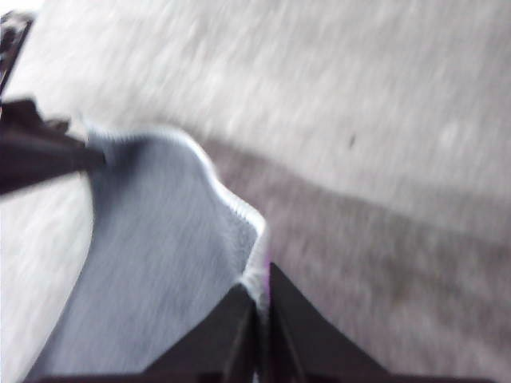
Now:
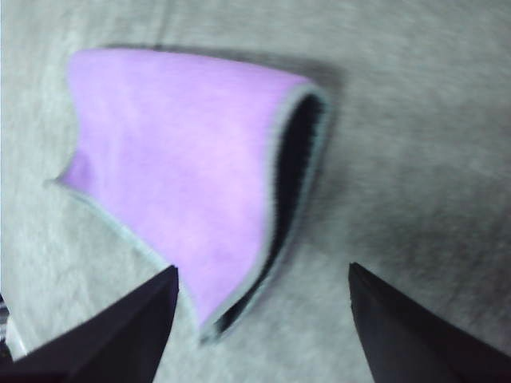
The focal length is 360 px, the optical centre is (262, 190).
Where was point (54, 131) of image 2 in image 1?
[19, 295]
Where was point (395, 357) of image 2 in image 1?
on the gripper
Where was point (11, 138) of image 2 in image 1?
out of view
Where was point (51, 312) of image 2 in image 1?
out of view
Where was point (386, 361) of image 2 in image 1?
on the gripper
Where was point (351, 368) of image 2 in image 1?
out of view
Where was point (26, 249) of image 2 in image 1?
out of view
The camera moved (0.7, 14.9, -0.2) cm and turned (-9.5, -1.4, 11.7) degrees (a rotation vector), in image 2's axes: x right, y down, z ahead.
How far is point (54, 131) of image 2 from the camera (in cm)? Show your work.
Same point in image 1: (19, 295)
Lens distortion: small
With the camera's turn undone = (19, 295) rotated by (9.5, 1.4, -11.7) degrees = (60, 275)
Disparity in y = 275 − 131 = 144 px
Pixels from centre = 275 − 190 = 85 px
Depth = (focal length × move down − pixels from centre × move ahead) ÷ disparity = (360 × 14.9 − 85 × (-0.2)) ÷ 144 = (5364 − (-17)) ÷ 144 = 5381 ÷ 144 = 37.4 cm
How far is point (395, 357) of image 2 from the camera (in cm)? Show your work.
Same point in image 1: it moves with the camera, so can't triangulate
Estimated depth ≈ 9.0 cm
